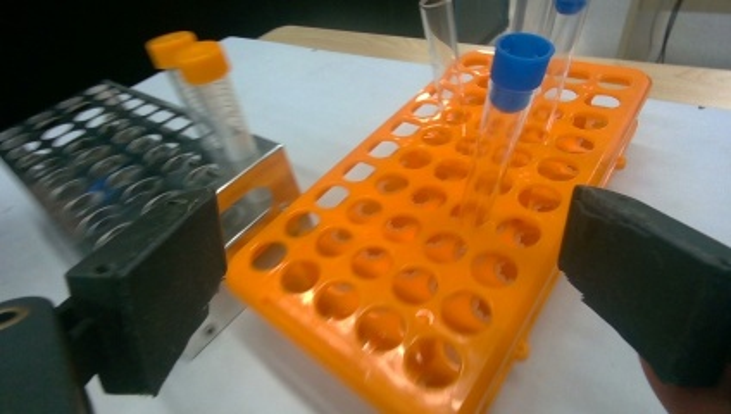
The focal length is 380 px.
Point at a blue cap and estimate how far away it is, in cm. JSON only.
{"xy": [524, 49], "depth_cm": 11.1}
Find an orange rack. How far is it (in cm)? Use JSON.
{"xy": [407, 297], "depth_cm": 14.8}
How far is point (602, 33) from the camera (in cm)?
144.4
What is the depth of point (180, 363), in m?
0.198
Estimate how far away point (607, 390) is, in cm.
15.2
